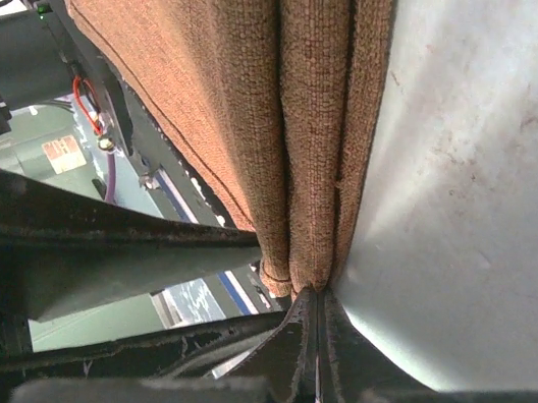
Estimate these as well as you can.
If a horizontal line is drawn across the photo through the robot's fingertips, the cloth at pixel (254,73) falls above it.
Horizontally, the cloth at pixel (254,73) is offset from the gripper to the left.
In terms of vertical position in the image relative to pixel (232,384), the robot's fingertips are further up.
